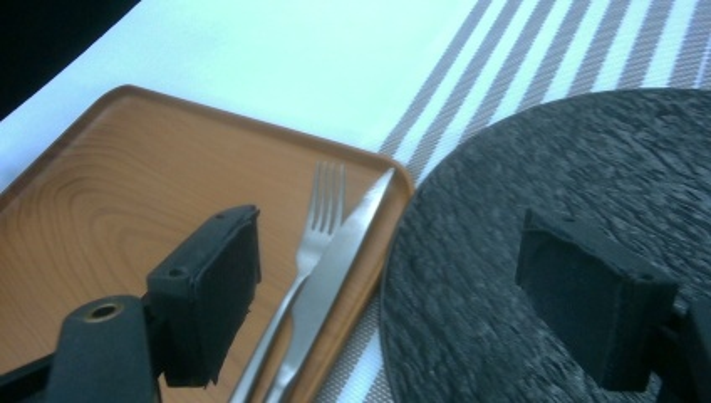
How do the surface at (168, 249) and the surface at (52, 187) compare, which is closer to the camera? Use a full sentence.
Comparing the surface at (168, 249) with the surface at (52, 187), the nearer to the camera is the surface at (168, 249).

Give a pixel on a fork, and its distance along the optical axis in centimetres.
(324, 219), 22.2 cm

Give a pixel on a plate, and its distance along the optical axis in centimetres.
(544, 183), 17.9 cm

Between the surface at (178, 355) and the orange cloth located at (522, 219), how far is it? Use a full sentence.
I can't tell, because I don't see any orange cloth.

